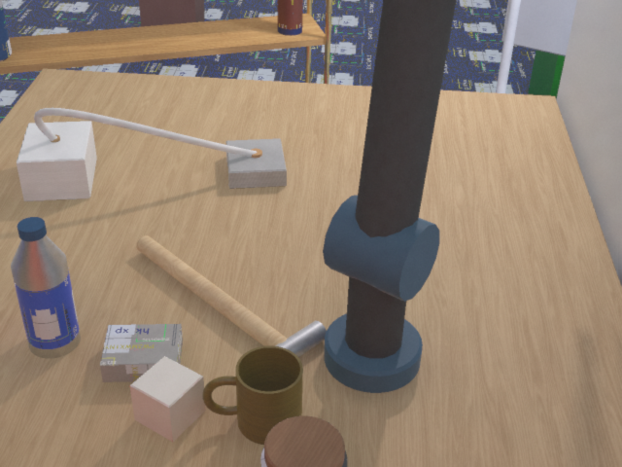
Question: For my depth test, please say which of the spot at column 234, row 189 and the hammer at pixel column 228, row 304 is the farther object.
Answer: spot at column 234, row 189

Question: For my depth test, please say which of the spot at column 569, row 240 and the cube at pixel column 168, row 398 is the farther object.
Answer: spot at column 569, row 240

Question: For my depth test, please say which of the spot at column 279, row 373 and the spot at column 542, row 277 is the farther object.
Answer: spot at column 542, row 277

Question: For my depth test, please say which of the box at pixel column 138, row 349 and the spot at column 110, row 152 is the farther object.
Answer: spot at column 110, row 152

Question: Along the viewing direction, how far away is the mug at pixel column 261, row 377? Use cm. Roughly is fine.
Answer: 96

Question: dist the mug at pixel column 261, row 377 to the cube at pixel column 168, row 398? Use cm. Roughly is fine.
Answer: 11

